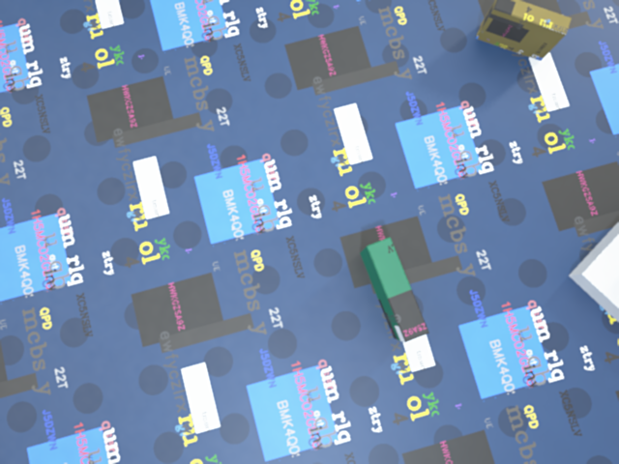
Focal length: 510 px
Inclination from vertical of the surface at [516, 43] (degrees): 0°
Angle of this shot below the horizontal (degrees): 82°
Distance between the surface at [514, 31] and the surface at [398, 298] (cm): 23 cm
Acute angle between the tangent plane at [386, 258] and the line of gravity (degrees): 90°
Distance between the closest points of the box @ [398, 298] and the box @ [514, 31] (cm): 19 cm
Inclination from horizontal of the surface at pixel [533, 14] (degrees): 0°
